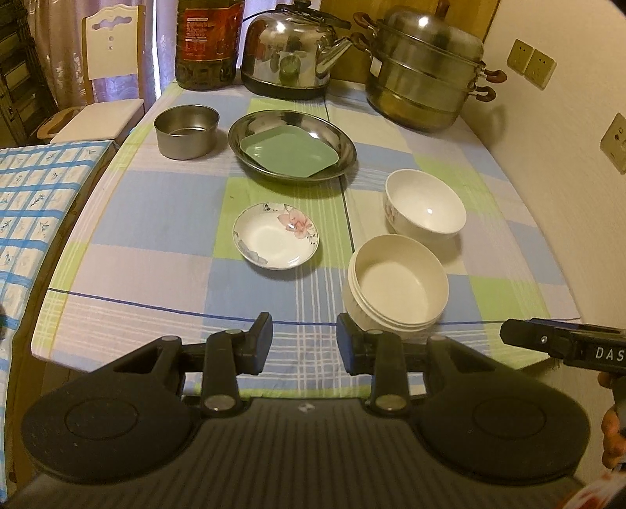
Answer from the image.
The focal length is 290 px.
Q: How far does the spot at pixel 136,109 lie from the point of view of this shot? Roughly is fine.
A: 1.14 meters
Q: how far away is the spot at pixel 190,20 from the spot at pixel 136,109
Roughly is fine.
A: 0.93 meters
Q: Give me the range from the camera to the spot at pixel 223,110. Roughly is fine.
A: 0.55 meters
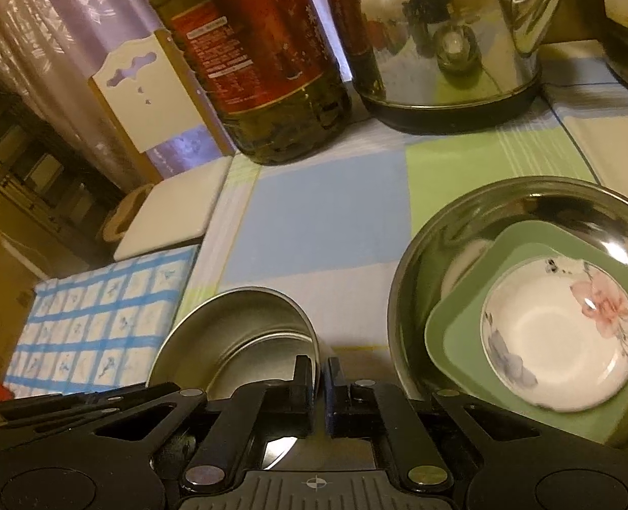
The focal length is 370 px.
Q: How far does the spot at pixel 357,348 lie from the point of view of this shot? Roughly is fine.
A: 0.26 meters
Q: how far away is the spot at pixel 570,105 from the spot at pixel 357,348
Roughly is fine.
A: 0.35 meters
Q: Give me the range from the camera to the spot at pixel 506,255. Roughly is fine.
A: 0.25 meters
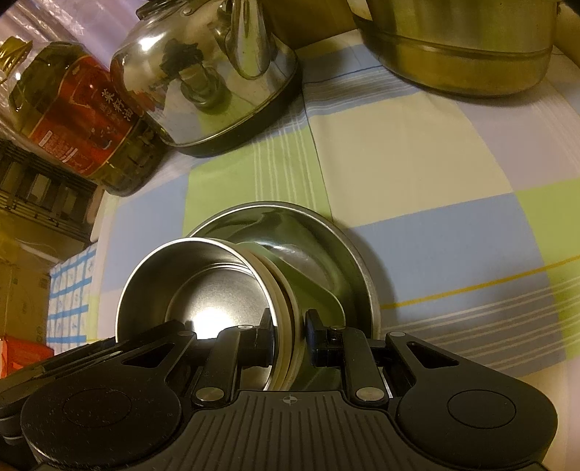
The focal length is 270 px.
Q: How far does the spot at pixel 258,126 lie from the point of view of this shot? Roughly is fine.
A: 0.32 meters
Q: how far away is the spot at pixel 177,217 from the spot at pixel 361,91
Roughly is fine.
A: 0.28 meters
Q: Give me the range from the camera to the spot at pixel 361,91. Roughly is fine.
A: 0.29 meters
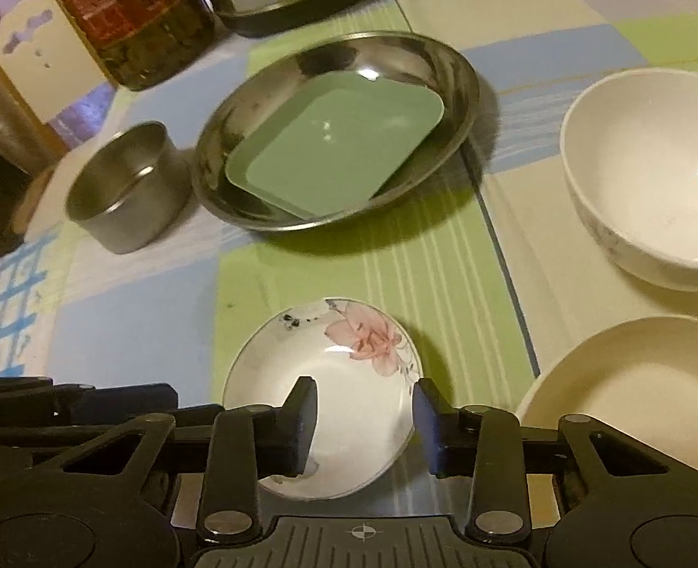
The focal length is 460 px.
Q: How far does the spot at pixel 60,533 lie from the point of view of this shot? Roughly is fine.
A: 0.05 meters
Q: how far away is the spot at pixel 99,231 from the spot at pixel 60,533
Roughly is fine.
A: 0.34 meters
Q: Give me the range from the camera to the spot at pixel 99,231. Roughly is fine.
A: 0.34 meters
